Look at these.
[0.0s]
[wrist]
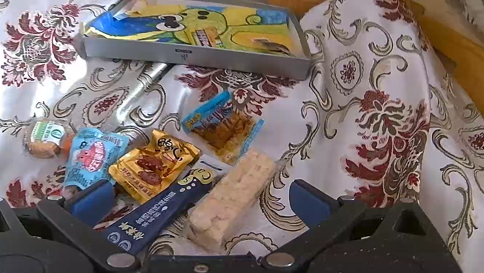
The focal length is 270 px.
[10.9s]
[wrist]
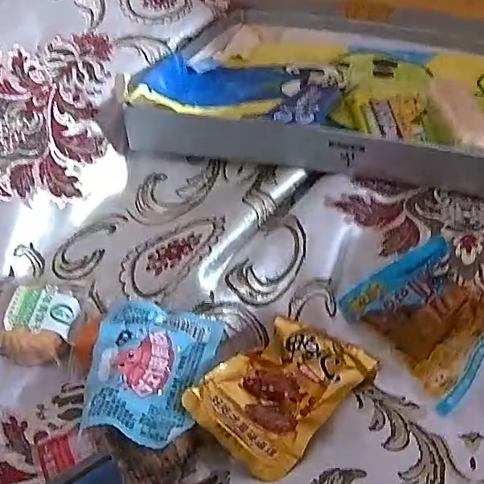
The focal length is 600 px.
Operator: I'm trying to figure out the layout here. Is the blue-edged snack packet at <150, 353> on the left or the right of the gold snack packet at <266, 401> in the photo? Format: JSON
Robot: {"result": "left"}
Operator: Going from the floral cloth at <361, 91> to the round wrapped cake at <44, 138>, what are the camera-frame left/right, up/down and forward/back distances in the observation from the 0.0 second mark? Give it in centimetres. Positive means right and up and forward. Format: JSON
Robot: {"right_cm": -40.3, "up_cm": -6.0, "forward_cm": -0.9}
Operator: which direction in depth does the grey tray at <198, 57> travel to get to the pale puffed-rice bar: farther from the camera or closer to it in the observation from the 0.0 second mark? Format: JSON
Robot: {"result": "closer"}
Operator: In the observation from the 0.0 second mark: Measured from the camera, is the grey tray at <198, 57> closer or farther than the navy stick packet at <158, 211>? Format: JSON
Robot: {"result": "farther"}
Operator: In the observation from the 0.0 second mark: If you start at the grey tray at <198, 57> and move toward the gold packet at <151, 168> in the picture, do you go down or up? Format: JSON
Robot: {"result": "down"}
